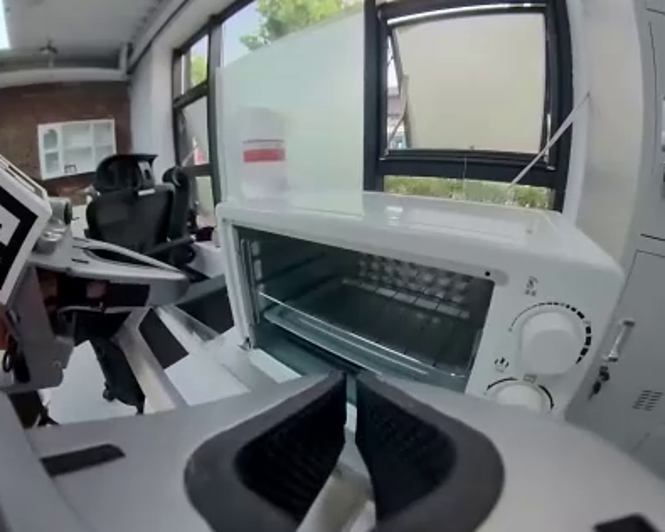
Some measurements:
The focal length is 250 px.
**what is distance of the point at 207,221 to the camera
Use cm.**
Around 276.4 centimetres

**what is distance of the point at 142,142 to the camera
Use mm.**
Around 2563 millimetres

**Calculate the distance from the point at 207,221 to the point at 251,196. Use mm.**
Around 1913 millimetres

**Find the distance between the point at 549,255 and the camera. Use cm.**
Around 12.1 centimetres

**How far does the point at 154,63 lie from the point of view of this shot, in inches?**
Around 79.7 inches

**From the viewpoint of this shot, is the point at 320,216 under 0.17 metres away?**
No

